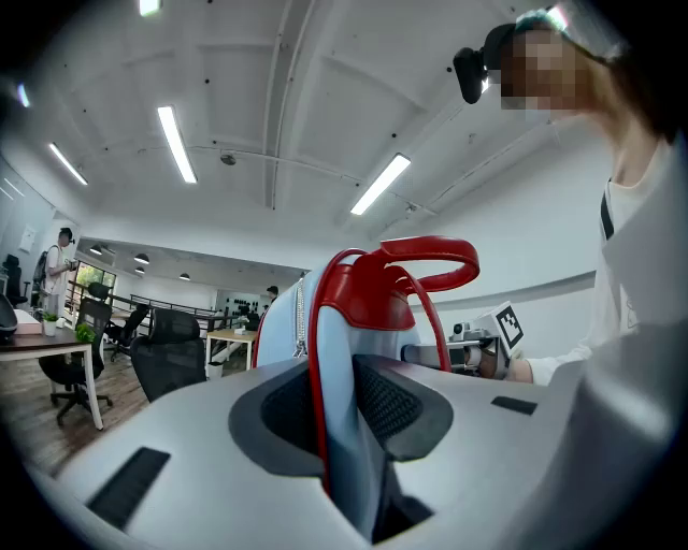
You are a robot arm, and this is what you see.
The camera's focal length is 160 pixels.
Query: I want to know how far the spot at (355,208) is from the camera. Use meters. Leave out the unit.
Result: 2.460
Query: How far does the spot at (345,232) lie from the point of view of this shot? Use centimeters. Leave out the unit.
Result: 384.7
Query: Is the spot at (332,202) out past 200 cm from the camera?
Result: Yes.
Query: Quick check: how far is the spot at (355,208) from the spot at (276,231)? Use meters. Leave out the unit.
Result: 1.741
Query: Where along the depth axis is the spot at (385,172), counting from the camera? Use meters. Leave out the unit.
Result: 1.704
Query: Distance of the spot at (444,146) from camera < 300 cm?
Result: Yes.
